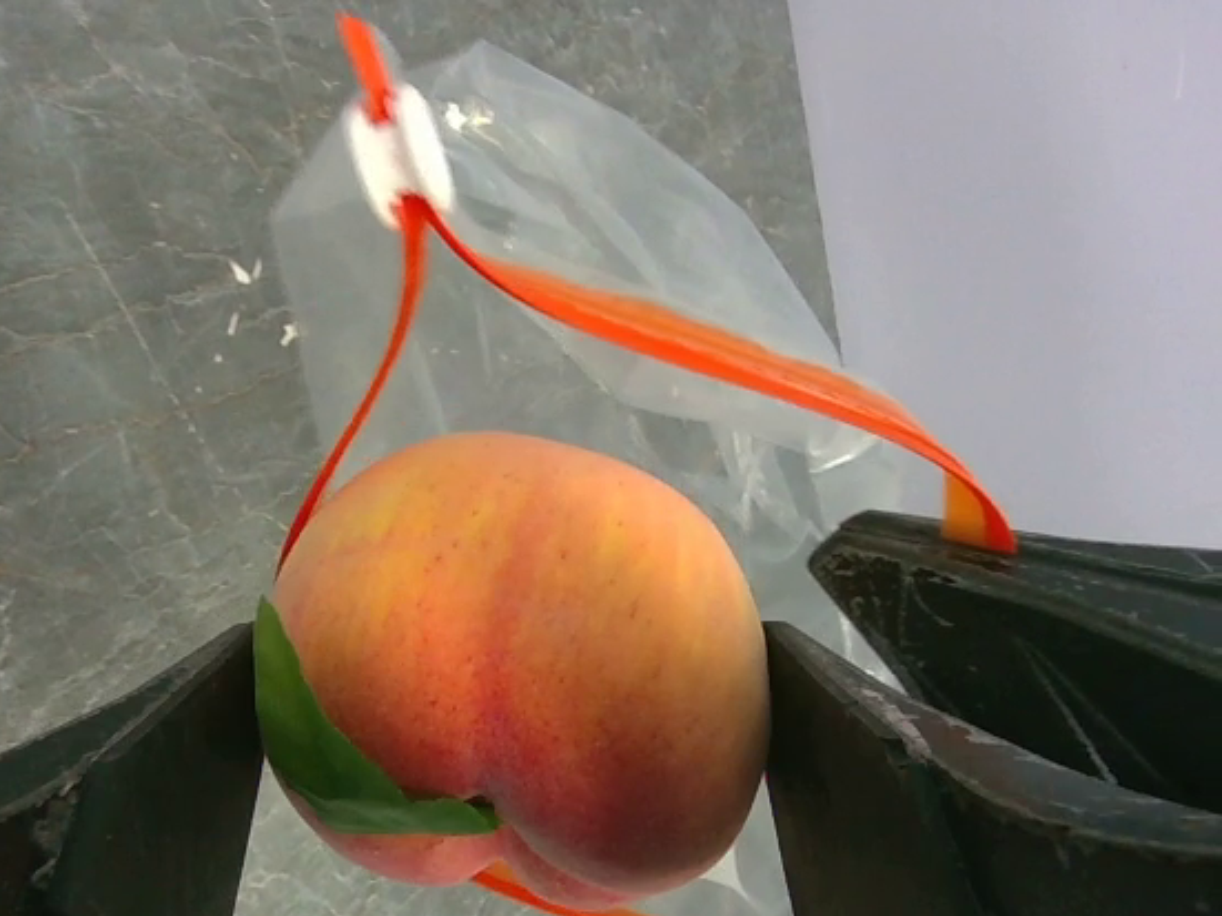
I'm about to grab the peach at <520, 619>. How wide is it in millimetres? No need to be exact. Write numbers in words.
Sixty-one millimetres.
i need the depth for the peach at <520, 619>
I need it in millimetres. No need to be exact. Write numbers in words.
One hundred seven millimetres.
